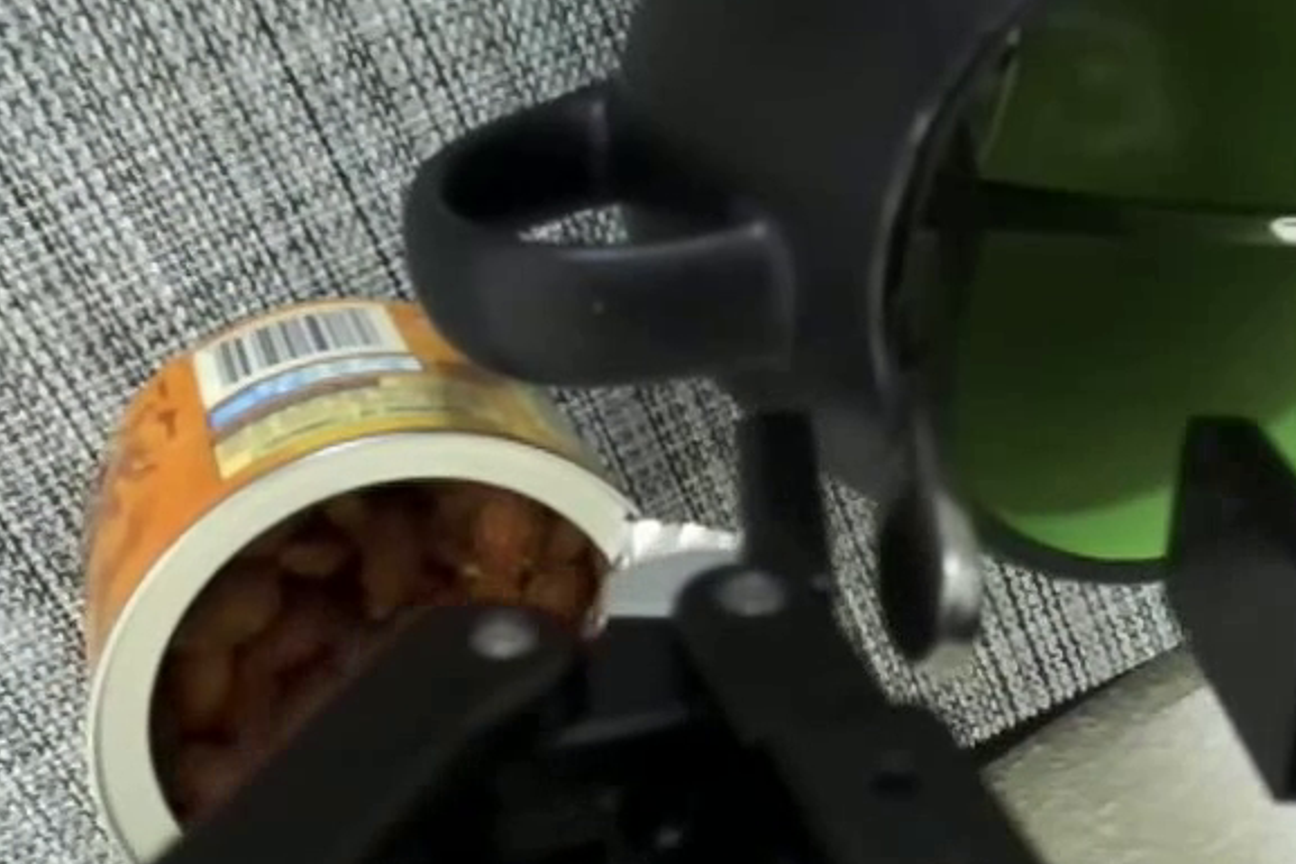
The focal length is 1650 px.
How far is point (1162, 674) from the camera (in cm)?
36.9
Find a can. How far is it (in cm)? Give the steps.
Pixel: (329, 411)
Edge pixels: (86, 648), (550, 402)
Apparent size = √((550 - 86)² + (648 - 402)²) = 525 px
Real size ≈ 7.2 cm
Distance = focal length × real size / apparent size = 1650 × 7.2 / 525 = 22.6 cm
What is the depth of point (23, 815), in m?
0.281
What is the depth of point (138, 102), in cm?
24.8
